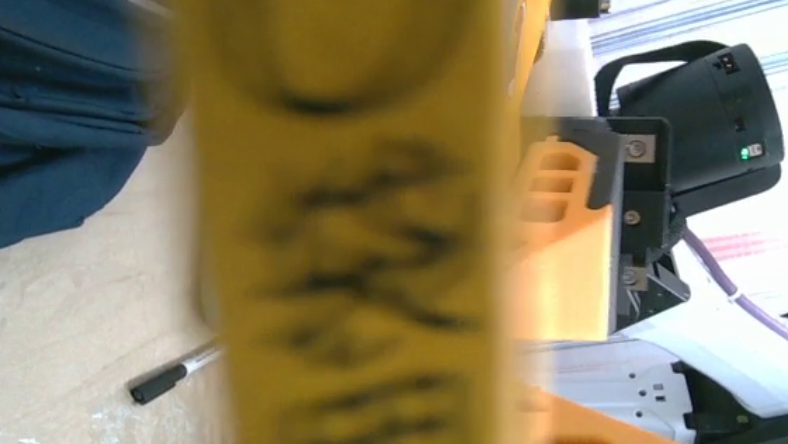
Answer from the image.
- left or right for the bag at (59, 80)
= left
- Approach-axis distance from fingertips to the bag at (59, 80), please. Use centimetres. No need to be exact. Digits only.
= 20
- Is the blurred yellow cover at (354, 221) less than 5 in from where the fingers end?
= Yes.
